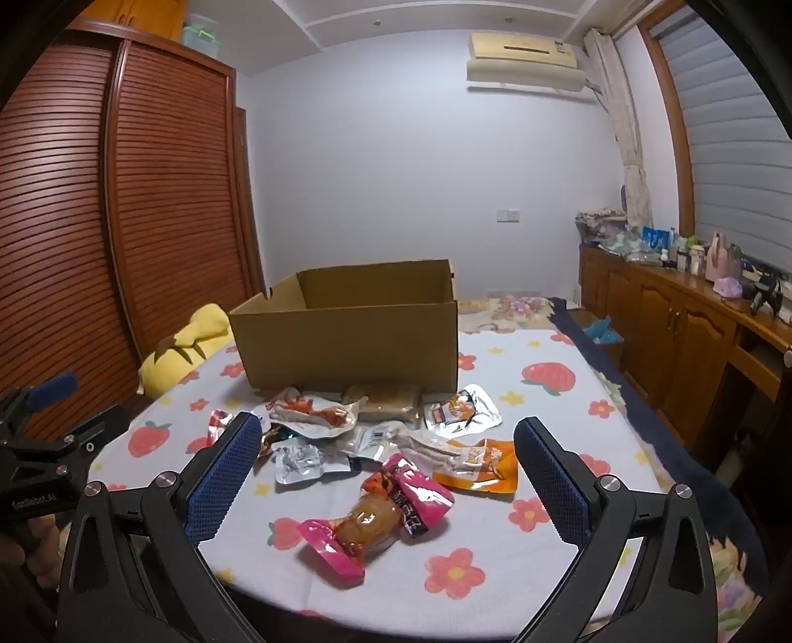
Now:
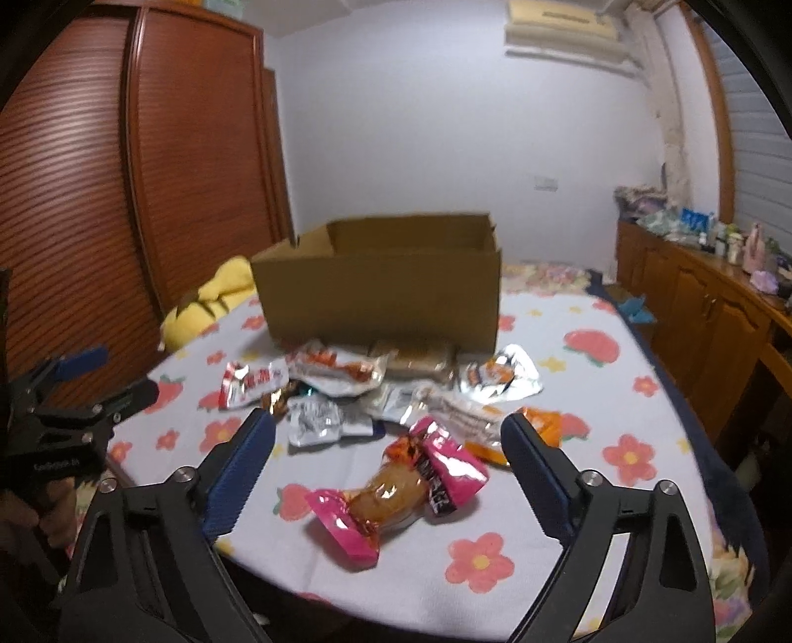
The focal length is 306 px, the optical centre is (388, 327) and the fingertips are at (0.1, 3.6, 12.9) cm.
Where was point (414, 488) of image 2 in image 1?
[390, 515]
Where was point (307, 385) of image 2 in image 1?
[288, 429]
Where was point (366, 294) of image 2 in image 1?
[336, 345]
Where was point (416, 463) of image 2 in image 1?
[390, 493]
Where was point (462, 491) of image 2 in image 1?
[431, 515]
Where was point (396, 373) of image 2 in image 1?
[368, 416]
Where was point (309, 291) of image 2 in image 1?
[284, 343]
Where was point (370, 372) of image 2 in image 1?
[344, 416]
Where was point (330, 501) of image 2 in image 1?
[318, 530]
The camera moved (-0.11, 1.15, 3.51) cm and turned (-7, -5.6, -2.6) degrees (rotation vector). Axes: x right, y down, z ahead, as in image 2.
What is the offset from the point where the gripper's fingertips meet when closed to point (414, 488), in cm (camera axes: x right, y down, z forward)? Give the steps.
Match in image 1: (390, 515)
Lens distortion: too large to triangulate
Depth by eye ≈ 17.4 cm
Right of the camera ≈ 1.7 cm
Down from the camera ≈ 10.2 cm
From the fingertips = (right, down, depth) − fingertips = (1.7, 10.2, 17.4) − (0.1, 3.6, 12.9) = (1.6, 6.6, 4.5) cm
If I closed now, would that point be between the fingertips? no
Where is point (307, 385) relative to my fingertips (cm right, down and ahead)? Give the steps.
Match in image 1: (288, 429)
Lens distortion: too large to triangulate
Depth by eye ≈ 30.0 cm
Right of the camera ≈ -8.3 cm
Down from the camera ≈ 5.9 cm
From the fingertips = (right, down, depth) − fingertips = (-8.3, 5.9, 30.0) − (0.1, 3.6, 12.9) = (-8.4, 2.3, 17.1) cm
If I closed now, would that point be between the fingertips? no
